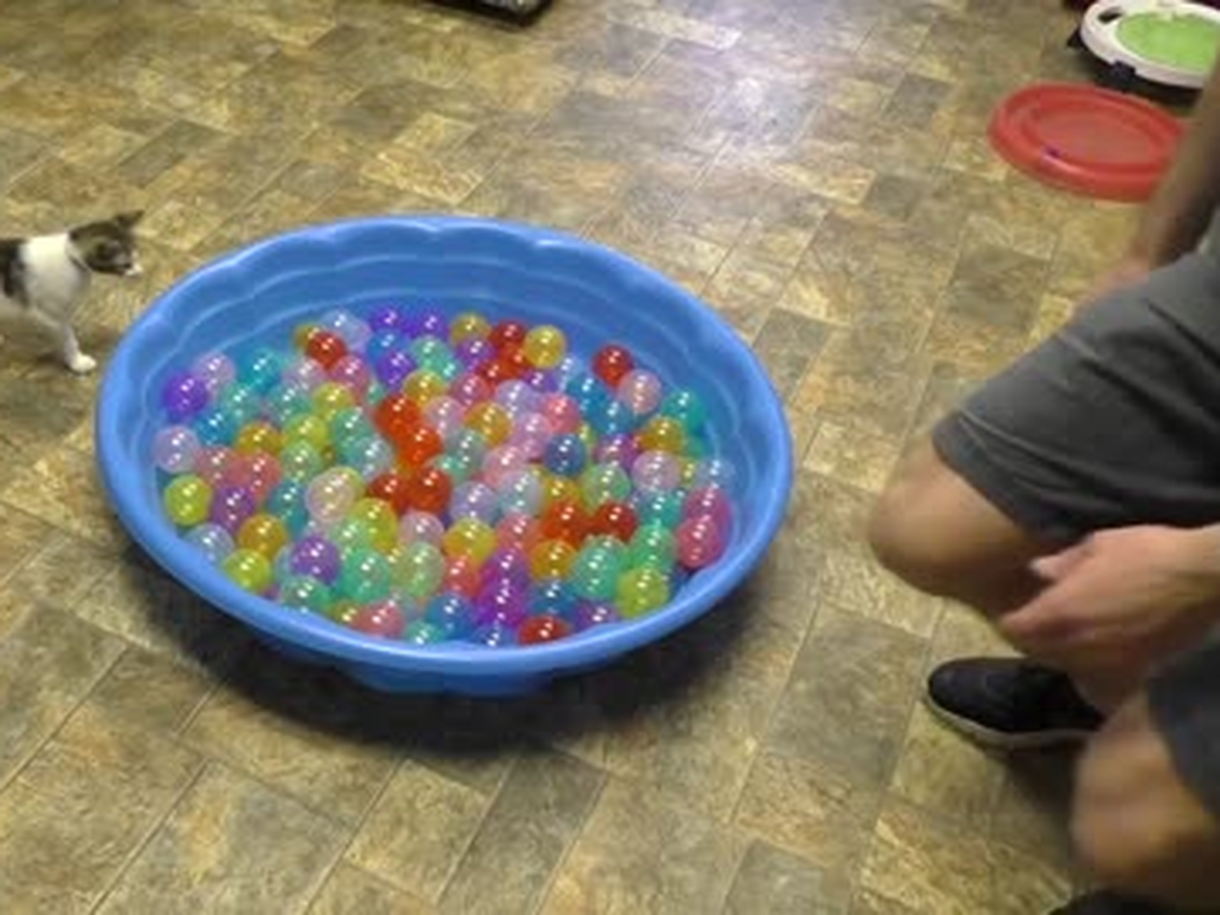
Query: Quick one: depth of the blue plastic kiddie pool located at (449, 286)? No need to be exact.
Result: 320 centimeters
Query: depth from camera for the black sneaker located at (1011, 703)
No need to be exact.
Result: 260 centimeters
Query: Give the 3D distance separating the blue plastic kiddie pool located at (449, 286) and the spot at (1197, 177). No need to be exact.
Result: 122 centimeters
Query: What's the depth to the ball pit located at (442, 449)? No need to be exact.
Result: 295 centimeters
Query: How far is the black sneaker located at (1011, 703) from the ball pit located at (442, 449)? No need to be exact.
Result: 86 centimeters
